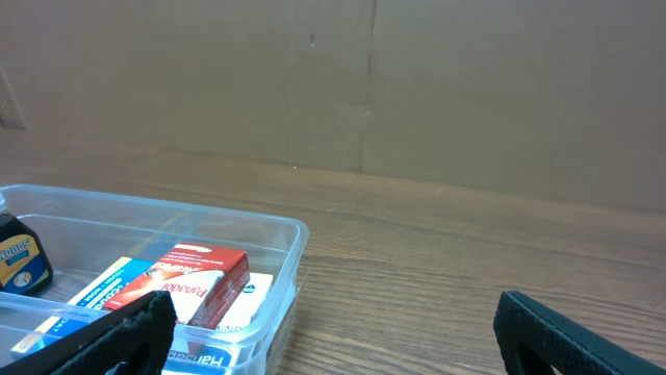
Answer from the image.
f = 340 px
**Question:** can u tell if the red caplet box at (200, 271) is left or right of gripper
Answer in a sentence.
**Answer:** Relative to my fingers, the red caplet box at (200, 271) is on my left.

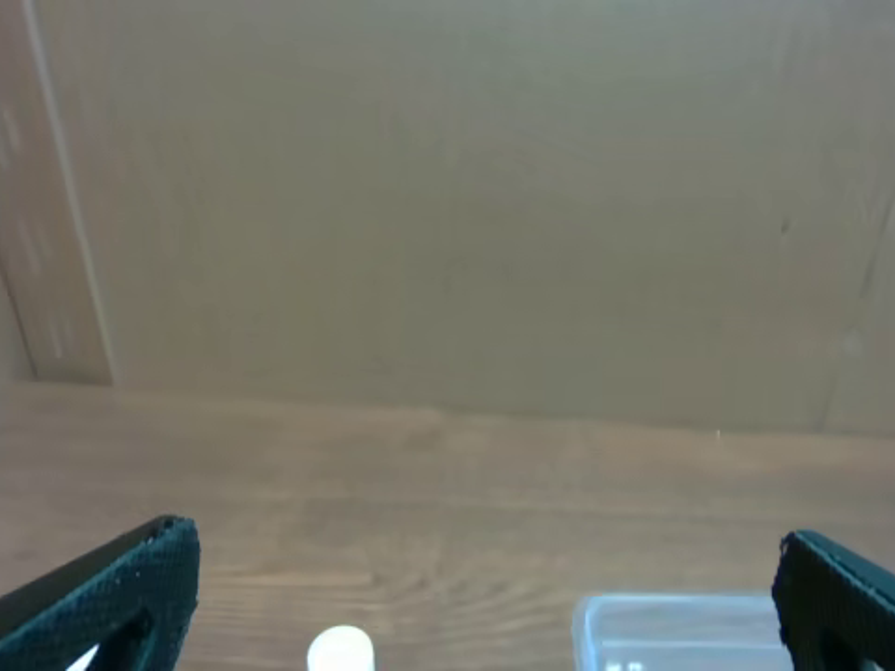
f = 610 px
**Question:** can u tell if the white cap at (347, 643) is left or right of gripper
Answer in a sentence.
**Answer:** Relative to my fingers, the white cap at (347, 643) is on my left.

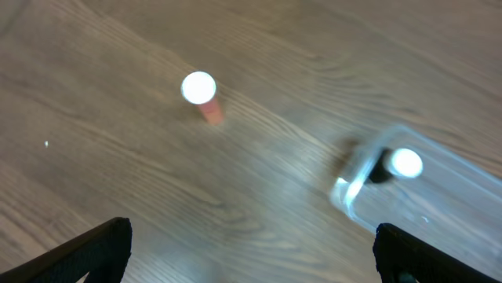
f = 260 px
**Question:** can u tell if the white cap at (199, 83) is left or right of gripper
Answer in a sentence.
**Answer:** Relative to my fingers, the white cap at (199, 83) is on my left.

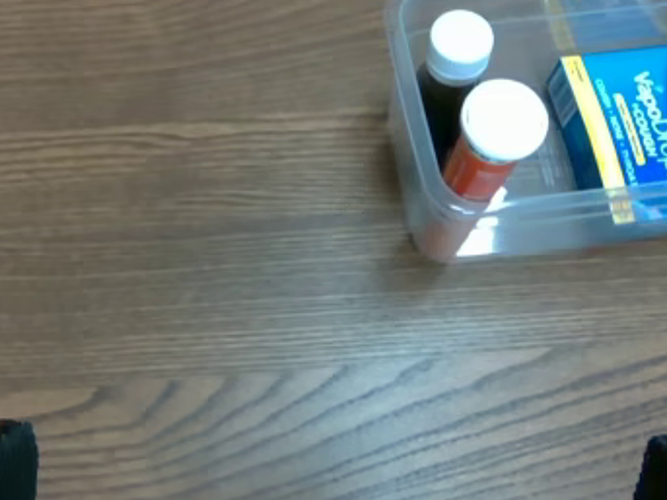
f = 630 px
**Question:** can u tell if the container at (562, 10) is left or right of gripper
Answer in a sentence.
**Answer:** Relative to my fingers, the container at (562, 10) is on my right.

